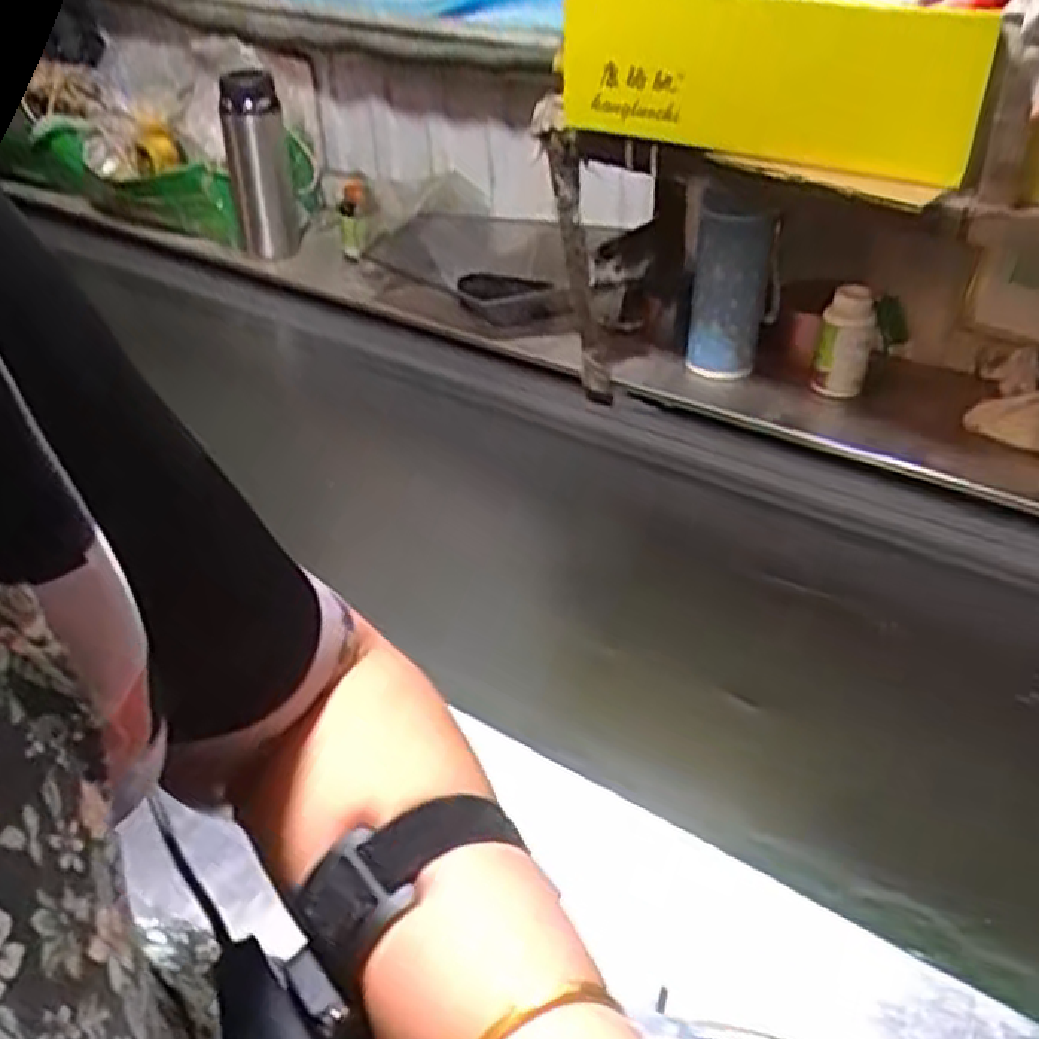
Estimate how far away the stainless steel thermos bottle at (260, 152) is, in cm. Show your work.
Edges: (244, 69), (274, 260)
Physical size ≈ 24.2 cm
Size in pixels = √((274 - 244)² + (260 - 69)²) = 193 px
Focal length ≈ 1000 px
Distance = focal length · physical size / size in pixels = 1000 · 24.2 / 193 = 125.4 cm
